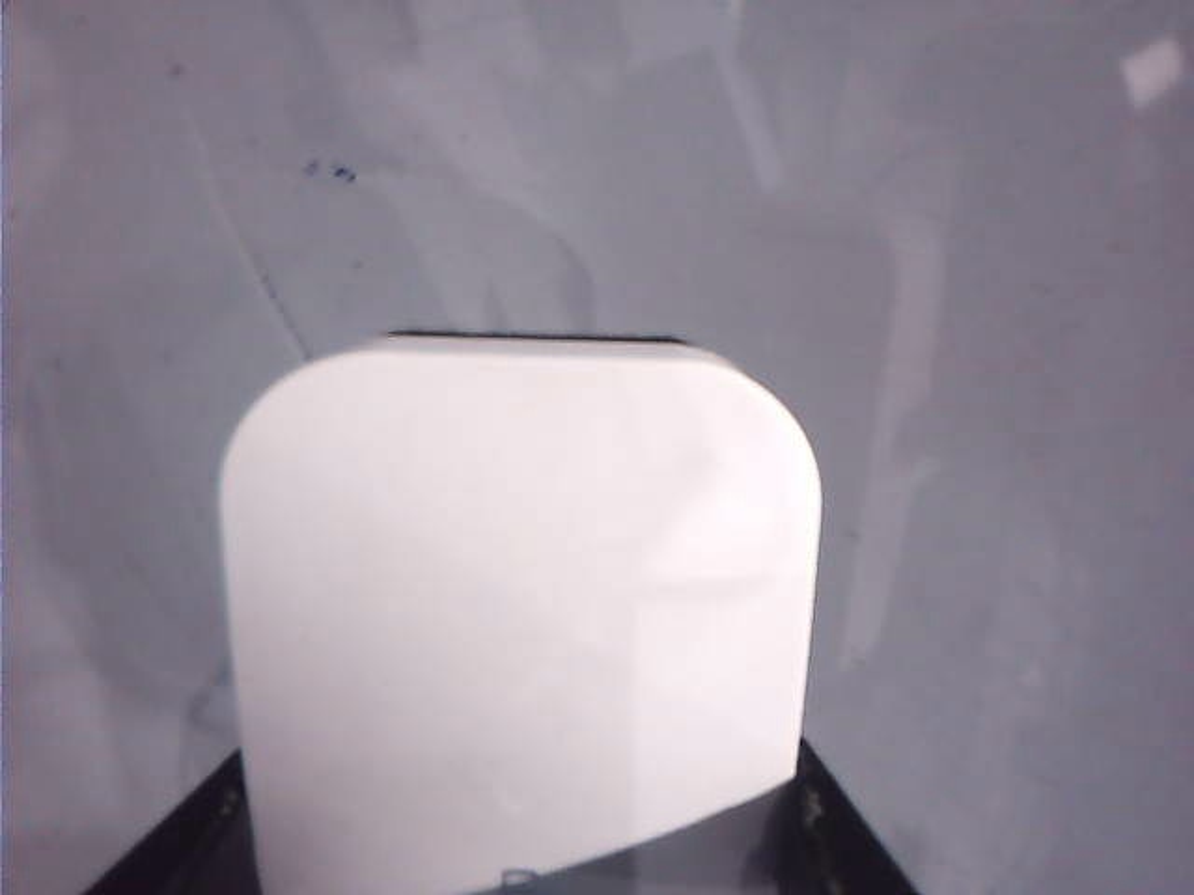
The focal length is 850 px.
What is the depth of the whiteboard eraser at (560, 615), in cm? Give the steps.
Actual size ≈ 6.0 cm
Endpoints: (228, 615), (812, 615)
Apparent size = 812 - 228 = 584 px
Depth = focal length · actual size / apparent size = 850 · 6.0 / 584 = 8.7 cm
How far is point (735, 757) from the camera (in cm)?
9.1
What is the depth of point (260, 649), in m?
0.088
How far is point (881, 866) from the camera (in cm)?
8.0
